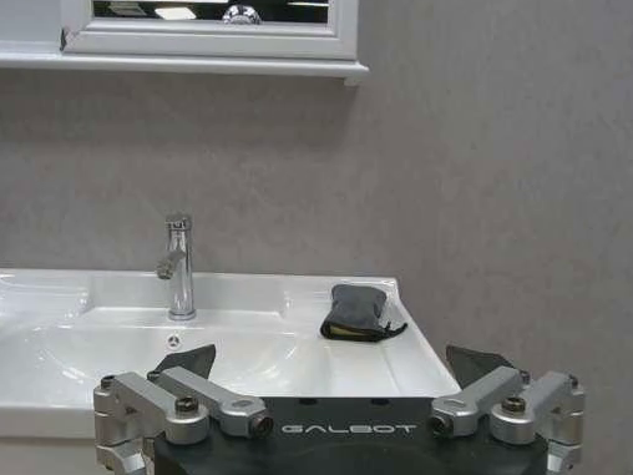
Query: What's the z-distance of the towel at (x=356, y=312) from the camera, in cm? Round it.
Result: 81 cm
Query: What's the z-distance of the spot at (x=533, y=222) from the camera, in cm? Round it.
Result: 96 cm
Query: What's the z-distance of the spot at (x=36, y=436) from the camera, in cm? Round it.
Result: 49 cm
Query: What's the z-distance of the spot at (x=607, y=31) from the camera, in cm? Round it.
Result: 91 cm
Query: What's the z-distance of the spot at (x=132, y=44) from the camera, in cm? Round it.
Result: 78 cm
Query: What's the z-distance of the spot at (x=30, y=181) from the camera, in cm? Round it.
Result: 91 cm
